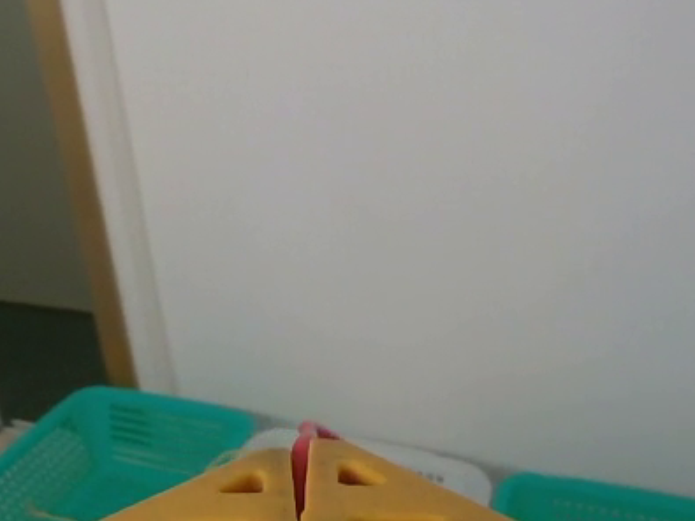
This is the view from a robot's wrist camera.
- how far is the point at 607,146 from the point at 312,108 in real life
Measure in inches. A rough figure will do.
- 12 in
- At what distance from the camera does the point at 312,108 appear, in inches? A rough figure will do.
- 29 in
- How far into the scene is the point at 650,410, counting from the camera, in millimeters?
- 752 mm
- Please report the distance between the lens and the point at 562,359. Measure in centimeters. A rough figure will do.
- 76 cm
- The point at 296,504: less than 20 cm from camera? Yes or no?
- yes
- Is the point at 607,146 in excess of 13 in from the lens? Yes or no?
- yes
